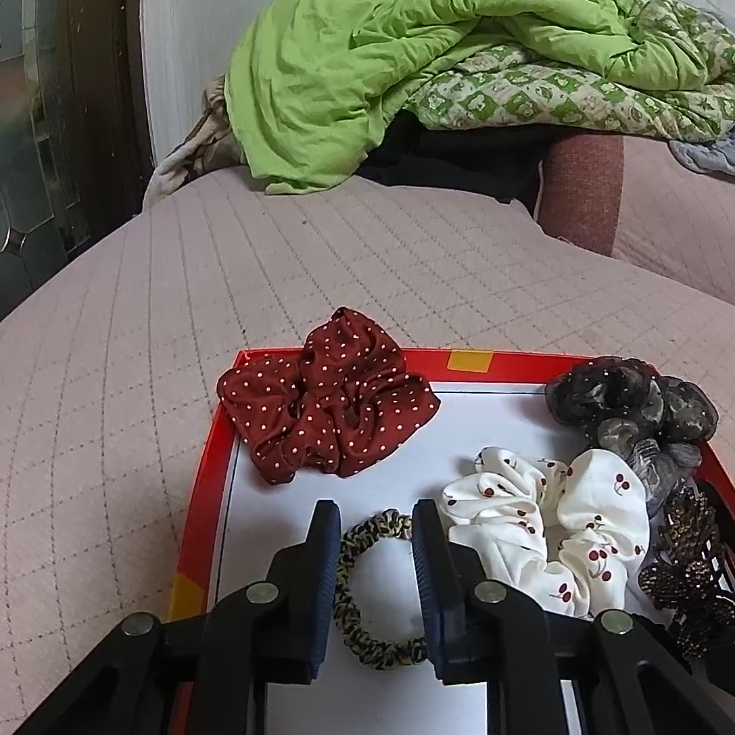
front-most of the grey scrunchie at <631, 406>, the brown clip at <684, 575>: brown clip
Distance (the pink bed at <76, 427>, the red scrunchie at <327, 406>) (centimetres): 16.6
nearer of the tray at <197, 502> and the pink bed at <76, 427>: tray
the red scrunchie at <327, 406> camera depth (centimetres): 17.7
